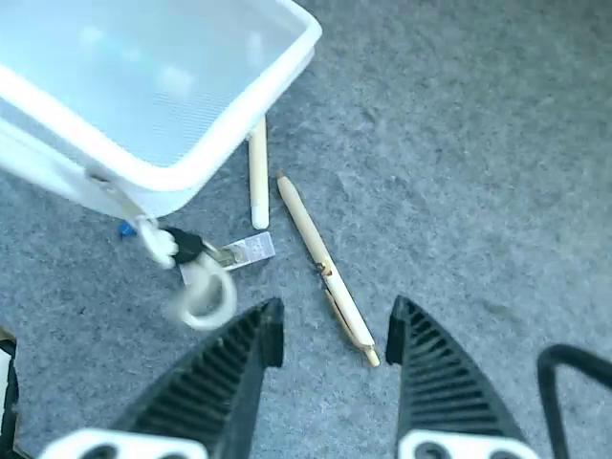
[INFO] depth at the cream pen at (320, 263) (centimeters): 28
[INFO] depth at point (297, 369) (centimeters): 28
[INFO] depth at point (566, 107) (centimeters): 32
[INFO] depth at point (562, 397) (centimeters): 29
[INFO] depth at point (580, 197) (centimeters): 31
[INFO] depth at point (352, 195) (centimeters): 30
